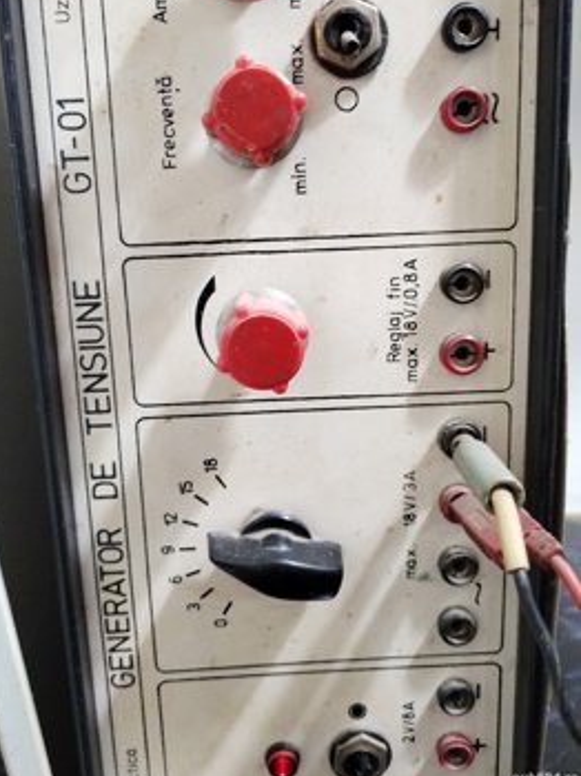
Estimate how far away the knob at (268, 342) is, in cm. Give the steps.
Edges: (262, 290), (262, 391)
Actual size ≈ 2.6 cm
Size in pixels = 391 - 290 = 101 px
Focal length ≈ 670 px
Distance = focal length × actual size / size in pixels = 670 × 2.6 / 101 = 17.2 cm
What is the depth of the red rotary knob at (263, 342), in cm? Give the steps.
Edges: (263, 291), (263, 391)
Actual size ≈ 2.6 cm
Size in pixels = 391 - 291 = 100 px
Distance = focal length × actual size / size in pixels = 670 × 2.6 / 100 = 17.4 cm
